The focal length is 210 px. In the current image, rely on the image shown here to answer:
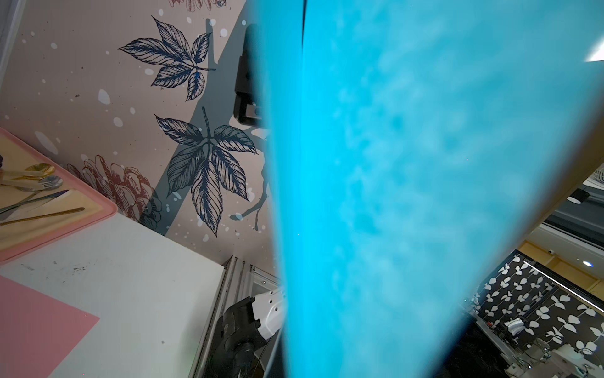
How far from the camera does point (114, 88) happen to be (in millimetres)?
547

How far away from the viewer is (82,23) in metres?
0.499

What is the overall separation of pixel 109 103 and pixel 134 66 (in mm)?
117

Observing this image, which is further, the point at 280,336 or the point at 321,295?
the point at 321,295

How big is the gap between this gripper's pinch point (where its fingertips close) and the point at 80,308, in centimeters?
51.4

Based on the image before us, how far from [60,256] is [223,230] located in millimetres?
363

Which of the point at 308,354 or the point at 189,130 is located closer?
the point at 308,354

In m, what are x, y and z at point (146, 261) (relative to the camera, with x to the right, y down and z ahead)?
(-0.384, 0.180, 0.527)

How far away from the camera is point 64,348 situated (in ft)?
1.092

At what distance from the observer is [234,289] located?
0.632 metres

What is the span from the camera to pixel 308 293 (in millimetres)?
93

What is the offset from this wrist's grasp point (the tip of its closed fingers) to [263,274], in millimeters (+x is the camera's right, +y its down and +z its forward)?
(-134, 252, 668)

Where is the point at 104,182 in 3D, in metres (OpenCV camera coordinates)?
(-0.573, -0.006, 0.618)

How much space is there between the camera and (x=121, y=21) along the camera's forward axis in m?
0.505

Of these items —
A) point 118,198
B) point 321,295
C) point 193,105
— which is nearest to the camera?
point 321,295

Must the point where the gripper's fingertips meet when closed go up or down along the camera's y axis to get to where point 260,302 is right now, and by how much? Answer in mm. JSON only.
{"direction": "down", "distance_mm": 165}

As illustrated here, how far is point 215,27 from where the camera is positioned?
0.528 m

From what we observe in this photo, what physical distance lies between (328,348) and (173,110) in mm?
657

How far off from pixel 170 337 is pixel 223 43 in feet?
2.105

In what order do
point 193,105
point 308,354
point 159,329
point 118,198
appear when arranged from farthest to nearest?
point 118,198 → point 193,105 → point 159,329 → point 308,354

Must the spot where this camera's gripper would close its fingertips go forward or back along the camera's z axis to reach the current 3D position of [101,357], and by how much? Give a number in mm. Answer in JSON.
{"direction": "forward", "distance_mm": 254}

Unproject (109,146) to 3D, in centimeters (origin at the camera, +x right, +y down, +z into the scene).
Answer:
(-53.4, -10.0, 58.9)

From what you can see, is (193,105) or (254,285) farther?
(254,285)

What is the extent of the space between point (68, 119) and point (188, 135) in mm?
300

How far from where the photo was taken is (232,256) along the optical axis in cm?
74.0

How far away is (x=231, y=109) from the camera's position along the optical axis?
0.592 metres

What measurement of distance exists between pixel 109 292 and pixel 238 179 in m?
0.374
